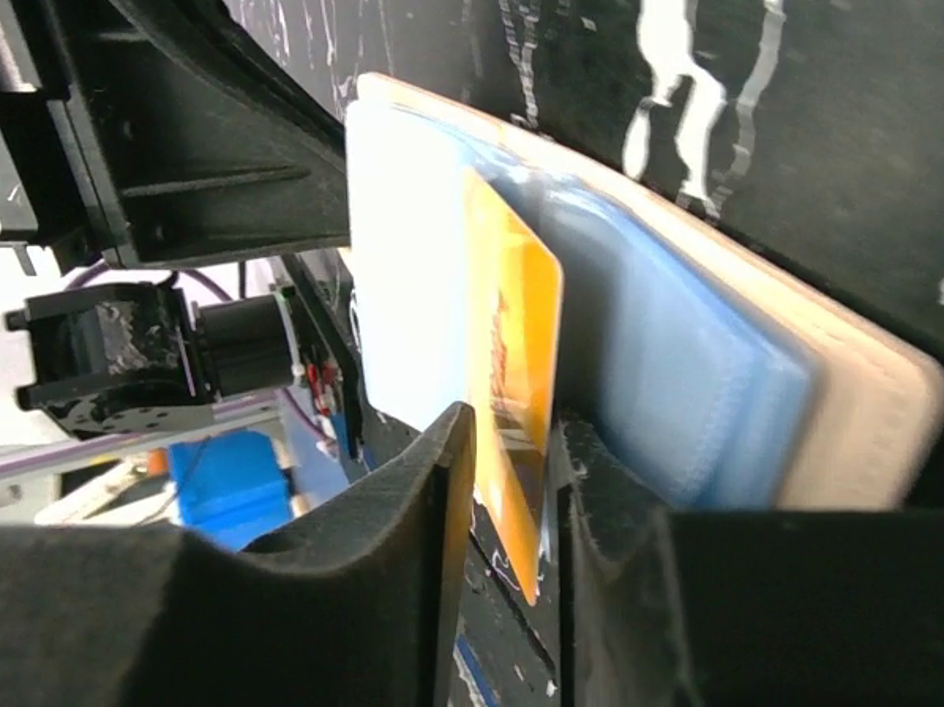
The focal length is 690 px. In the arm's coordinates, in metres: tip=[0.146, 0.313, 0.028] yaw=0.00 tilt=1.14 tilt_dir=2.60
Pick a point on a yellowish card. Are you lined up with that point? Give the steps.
Yellowish card: at (512, 264)
Spot straight below the gripper: (508, 416)
Gap right in the picture ≈ 0.010 m
Gap up in the picture ≈ 0.038 m
Picture right, in the arm's axes = (cos(yaw), sin(yaw)) = (cos(0.00), sin(0.00)) = (1.000, 0.000)
Picture up, in the arm's axes = (-sin(yaw), cos(yaw)) = (0.000, 1.000)
Move = gap right × picture right + gap up × picture up = 0.010 × (1.000, 0.000) + 0.038 × (0.000, 1.000) = (0.010, 0.038) m
Target = tip + move = (0.146, 0.313) + (0.010, 0.038) = (0.156, 0.351) m
Length of the move = √(0.010² + 0.038²) = 0.039 m
Lined up (within 0.02 m)? 0.039 ≥ 0.02, so no
